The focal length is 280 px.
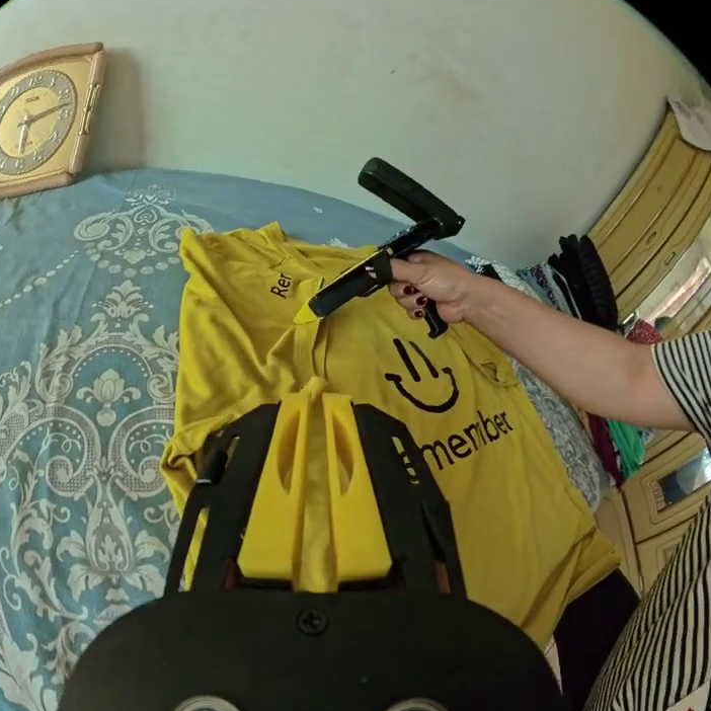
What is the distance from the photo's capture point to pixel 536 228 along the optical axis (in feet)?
3.989

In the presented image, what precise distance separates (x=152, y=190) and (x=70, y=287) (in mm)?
372

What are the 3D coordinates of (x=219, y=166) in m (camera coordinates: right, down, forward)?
(-0.359, -0.561, 0.672)

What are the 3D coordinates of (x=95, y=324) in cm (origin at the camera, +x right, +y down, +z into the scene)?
(-31.0, -5.4, 25.5)

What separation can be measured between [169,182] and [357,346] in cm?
62.9

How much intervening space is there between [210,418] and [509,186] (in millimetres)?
1342

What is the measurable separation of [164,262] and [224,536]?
45.1 cm

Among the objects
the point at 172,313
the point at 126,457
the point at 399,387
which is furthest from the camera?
the point at 399,387

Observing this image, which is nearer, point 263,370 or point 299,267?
point 263,370

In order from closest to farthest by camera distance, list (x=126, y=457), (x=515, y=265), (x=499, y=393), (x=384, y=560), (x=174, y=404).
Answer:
(x=384, y=560) < (x=126, y=457) < (x=174, y=404) < (x=499, y=393) < (x=515, y=265)

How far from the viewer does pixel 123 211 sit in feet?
1.357

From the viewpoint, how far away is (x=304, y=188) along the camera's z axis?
82.8 centimetres

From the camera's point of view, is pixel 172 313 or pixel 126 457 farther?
pixel 172 313

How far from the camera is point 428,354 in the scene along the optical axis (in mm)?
503

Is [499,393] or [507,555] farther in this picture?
[499,393]

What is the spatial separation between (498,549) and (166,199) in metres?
0.870

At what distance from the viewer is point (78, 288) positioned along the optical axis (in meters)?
0.270

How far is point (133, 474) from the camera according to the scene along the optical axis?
0.613 ft

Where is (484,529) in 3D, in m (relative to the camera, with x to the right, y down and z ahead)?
(0.182, 0.219, 0.315)

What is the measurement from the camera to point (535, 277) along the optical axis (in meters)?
1.192

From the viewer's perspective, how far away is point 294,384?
318 mm

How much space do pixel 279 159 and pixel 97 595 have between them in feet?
3.240

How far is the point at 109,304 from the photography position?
281 mm
